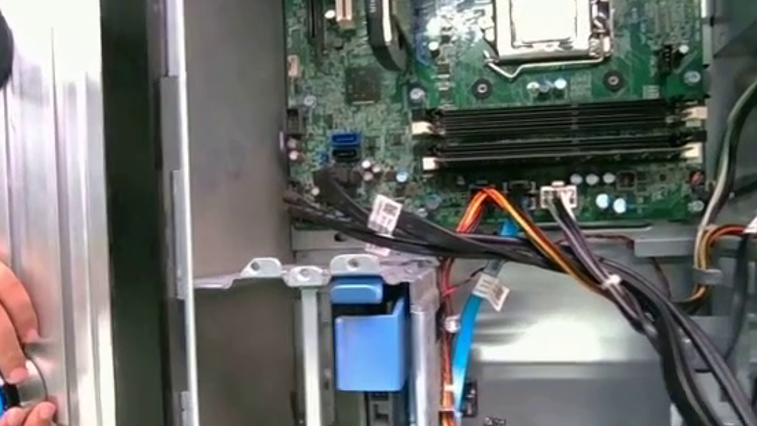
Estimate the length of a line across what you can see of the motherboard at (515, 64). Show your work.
True span ≈ 24.1 cm
Edges: (287, 66), (703, 63)
Apparent span = sqrt((703 - 287)^2 + (66 - 63)^2) = 416 px
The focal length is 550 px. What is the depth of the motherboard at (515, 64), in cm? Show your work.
Depth = focal length * true span / apparent span = 550 * 24.1 / 416 = 31.9 cm
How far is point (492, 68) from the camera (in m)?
0.317
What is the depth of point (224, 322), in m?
0.257
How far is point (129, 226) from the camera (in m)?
0.181
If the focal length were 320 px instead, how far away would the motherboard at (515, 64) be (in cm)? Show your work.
Depth = focal length * true span / apparent span = 320 * 24.1 / 416 = 18.5 cm
